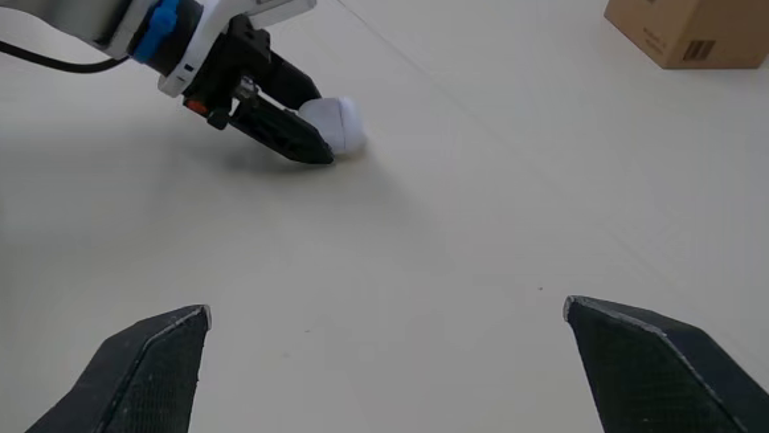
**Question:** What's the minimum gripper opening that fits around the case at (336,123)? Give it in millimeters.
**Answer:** 47

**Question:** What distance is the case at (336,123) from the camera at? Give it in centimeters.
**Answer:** 36.3

